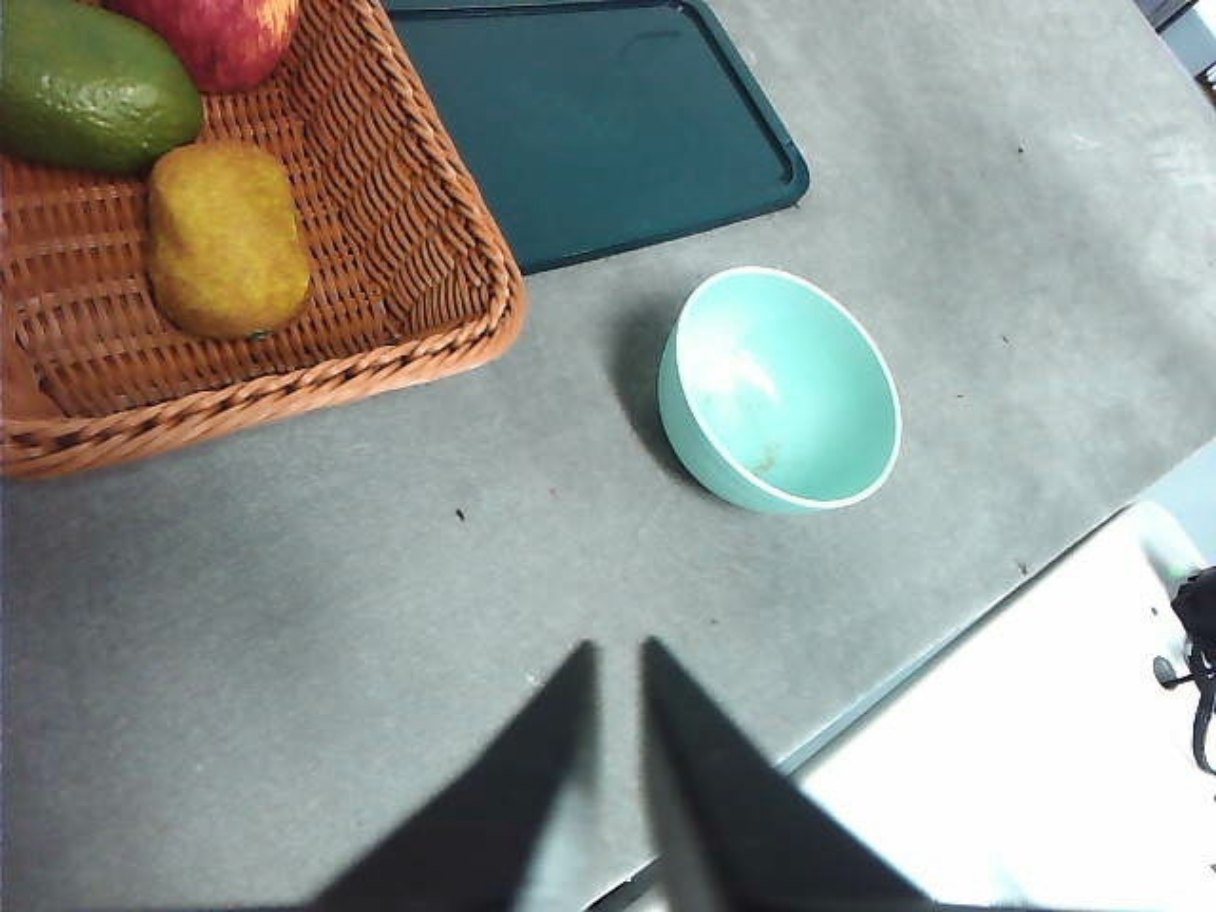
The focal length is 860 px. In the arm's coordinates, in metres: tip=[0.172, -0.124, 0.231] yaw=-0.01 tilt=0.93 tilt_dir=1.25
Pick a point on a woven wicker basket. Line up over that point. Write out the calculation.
Woven wicker basket: pixel (411, 314)
Where the gripper would land: (388, 832)
Gap right in the picture ≈ -0.022 m (as if seen from straight overhead; perspective puts the point's pixel right of the landing spot)
Gap up in the picture ≈ 0.194 m
Picture right, in the arm's axes = (cos(yaw), sin(yaw)) = (cos(-0.01), sin(-0.01)) = (1.000, -0.010)
Picture up, in the arm's axes = (-sin(yaw), cos(yaw)) = (0.010, 1.000)
Move = gap right * picture right + gap up * picture up = -0.022 * (1.000, -0.010) + 0.194 * (0.010, 1.000) = (-0.020, 0.194) m
New position = tip + move = (0.172, -0.124) + (-0.020, 0.194) = (0.152, 0.070) m
Distance to move = sqrt((-0.020)^2 + 0.194^2) = 0.195 m
Already lined up (within 0.02 m)? 0.195 >= 0.02, so no
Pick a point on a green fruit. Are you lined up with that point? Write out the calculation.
Green fruit: pixel (86, 84)
Where the gripper would land: (388, 832)
Gap right in the picture ≈ -0.142 m
Gap up in the picture ≈ 0.220 m
Picture right, in the arm's axes = (cos(yaw), sin(yaw)) = (cos(-0.01), sin(-0.01)) = (1.000, -0.010)
Picture up, in the arm's axes = (-sin(yaw), cos(yaw)) = (0.010, 1.000)
Move = gap right * picture right + gap up * picture up = -0.142 * (1.000, -0.010) + 0.220 * (0.010, 1.000) = (-0.140, 0.221) m
New position = tip + move = (0.172, -0.124) + (-0.140, 0.221) = (0.032, 0.097) m
Distance to move = sqrt((-0.140)^2 + 0.221^2) = 0.262 m
Lined up (within 0.02 m)? 0.262 >= 0.02, so no
